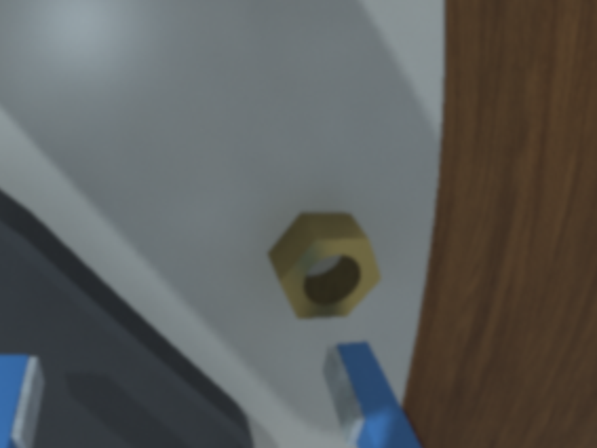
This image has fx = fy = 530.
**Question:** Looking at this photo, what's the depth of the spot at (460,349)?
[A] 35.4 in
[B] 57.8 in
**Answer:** [B] 57.8 in

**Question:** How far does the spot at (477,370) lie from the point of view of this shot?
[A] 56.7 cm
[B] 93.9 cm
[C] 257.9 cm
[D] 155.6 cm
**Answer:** [D] 155.6 cm

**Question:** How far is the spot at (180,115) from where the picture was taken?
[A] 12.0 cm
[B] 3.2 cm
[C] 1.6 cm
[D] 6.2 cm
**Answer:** [A] 12.0 cm

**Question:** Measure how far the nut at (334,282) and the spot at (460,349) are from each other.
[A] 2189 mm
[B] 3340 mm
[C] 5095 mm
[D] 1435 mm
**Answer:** [D] 1435 mm

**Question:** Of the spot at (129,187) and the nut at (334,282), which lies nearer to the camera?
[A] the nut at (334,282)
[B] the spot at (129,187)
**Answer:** [B] the spot at (129,187)

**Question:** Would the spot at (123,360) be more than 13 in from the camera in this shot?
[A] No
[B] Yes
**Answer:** [A] No

